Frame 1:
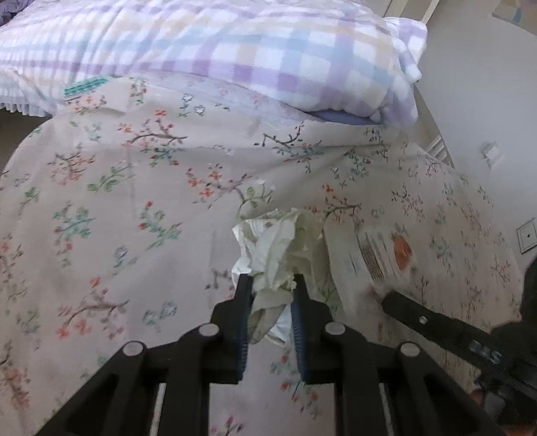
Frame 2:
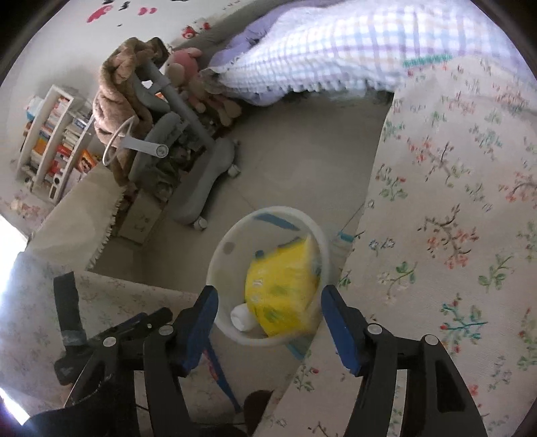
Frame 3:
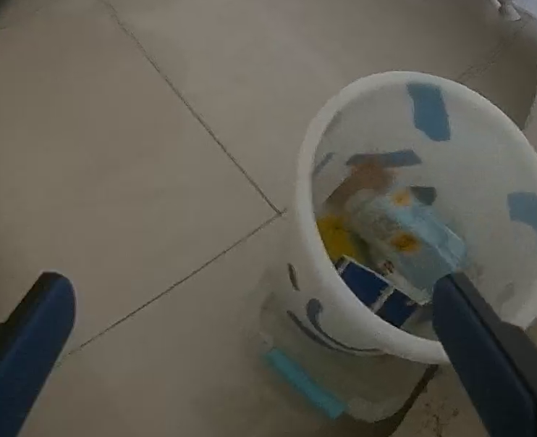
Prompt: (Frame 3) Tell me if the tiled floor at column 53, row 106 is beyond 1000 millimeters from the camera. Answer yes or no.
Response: No.

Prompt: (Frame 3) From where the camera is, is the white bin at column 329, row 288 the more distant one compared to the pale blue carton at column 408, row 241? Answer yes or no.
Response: No.

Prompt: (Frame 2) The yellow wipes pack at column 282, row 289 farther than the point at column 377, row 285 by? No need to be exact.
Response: 71 millimeters.

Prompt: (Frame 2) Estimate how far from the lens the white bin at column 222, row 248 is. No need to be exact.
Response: 312 millimeters.

